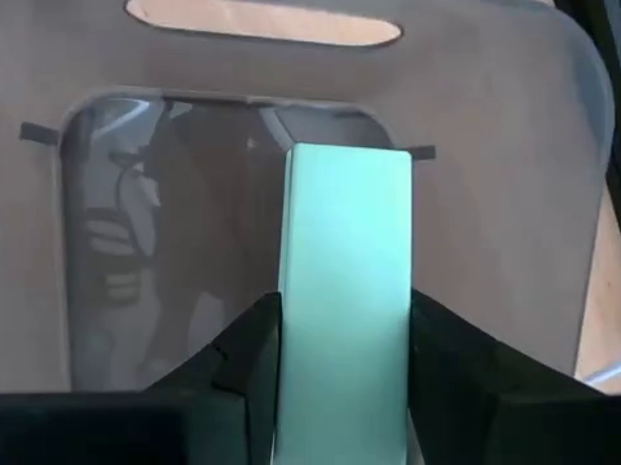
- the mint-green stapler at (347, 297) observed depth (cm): 9.4
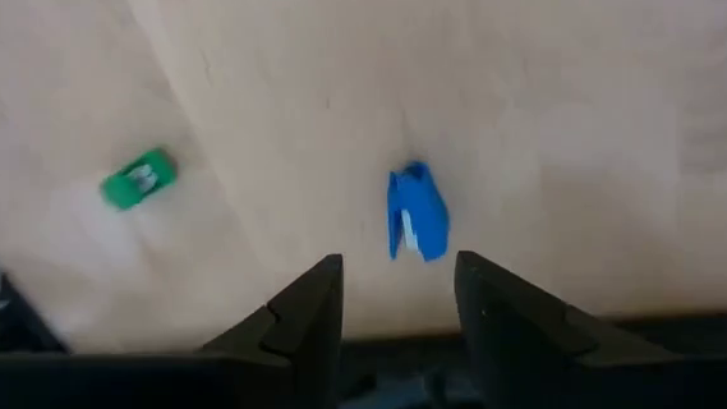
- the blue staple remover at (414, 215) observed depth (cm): 16.6
